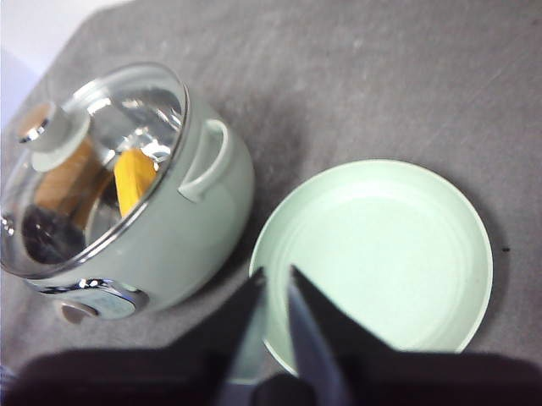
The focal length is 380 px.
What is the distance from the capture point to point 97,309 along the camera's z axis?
0.342 m

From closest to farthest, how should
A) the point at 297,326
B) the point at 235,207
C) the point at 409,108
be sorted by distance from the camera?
the point at 297,326 < the point at 235,207 < the point at 409,108

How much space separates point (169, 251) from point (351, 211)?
168 mm

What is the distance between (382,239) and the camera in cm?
33.4

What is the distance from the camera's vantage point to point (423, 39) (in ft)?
1.419

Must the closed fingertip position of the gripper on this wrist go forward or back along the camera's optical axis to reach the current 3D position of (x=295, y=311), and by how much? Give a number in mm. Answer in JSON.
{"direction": "back", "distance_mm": 25}

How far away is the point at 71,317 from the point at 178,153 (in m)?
0.181

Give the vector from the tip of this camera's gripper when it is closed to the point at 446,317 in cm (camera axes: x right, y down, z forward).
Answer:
(12.4, 5.9, 14.9)

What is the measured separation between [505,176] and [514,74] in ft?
0.364

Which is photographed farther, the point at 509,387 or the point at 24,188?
the point at 24,188

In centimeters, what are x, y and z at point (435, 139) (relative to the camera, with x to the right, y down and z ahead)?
(15.0, -6.0, 36.3)

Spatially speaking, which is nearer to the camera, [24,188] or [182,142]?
[182,142]

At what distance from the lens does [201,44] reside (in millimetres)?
661

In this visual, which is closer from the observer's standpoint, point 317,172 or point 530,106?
point 530,106

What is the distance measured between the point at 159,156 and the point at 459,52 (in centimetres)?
35.0

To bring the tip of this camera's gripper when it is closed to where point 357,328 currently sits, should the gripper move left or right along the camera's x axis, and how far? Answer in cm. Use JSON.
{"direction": "right", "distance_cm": 1.9}

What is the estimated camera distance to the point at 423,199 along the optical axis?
327 mm

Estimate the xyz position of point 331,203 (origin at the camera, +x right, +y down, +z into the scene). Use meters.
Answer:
(0.053, 0.001, 0.373)

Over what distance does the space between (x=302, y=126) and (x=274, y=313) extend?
223 millimetres

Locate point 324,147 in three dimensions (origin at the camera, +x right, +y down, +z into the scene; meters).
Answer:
(0.052, -0.060, 0.422)

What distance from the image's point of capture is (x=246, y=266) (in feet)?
1.293

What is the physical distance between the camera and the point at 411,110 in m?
0.392

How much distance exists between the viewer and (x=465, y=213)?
0.972 feet

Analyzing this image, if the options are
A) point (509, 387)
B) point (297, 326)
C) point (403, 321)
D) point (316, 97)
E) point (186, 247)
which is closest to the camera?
point (509, 387)

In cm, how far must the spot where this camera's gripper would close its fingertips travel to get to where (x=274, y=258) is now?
23.5

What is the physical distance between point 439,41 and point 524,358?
1.069 feet

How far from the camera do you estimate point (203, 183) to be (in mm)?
305
